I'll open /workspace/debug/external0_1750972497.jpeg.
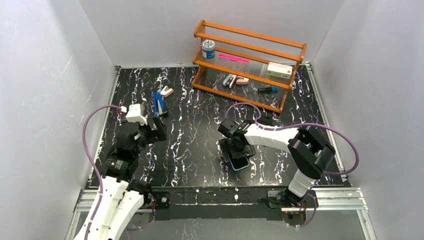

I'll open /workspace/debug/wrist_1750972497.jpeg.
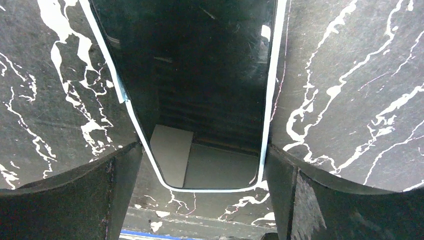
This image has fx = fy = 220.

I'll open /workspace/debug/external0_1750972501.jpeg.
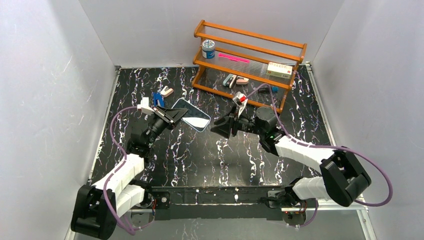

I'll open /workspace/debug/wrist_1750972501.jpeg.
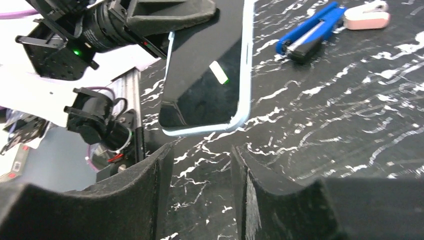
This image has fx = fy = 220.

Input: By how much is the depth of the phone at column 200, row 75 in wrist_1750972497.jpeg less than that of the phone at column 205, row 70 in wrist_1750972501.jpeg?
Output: 46 mm
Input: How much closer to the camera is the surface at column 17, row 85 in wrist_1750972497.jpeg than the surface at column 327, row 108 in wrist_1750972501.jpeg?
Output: 224 mm
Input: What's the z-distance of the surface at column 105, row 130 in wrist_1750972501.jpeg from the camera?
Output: 419 mm
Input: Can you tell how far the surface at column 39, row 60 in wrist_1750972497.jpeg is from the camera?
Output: 109 mm
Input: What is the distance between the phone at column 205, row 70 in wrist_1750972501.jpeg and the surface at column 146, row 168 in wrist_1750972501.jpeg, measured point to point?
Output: 90 mm
